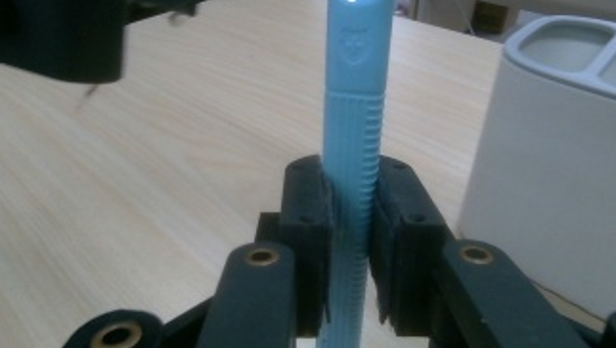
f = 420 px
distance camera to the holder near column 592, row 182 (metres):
0.169
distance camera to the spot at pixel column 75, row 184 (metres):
0.281
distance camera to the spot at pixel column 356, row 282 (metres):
0.091
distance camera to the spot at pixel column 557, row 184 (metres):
0.181
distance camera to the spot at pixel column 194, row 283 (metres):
0.221
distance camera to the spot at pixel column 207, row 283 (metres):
0.221
